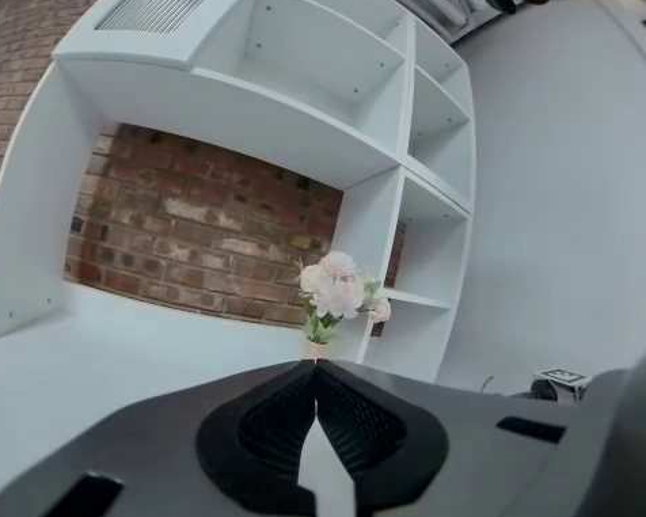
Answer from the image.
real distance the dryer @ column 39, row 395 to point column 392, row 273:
not in frame
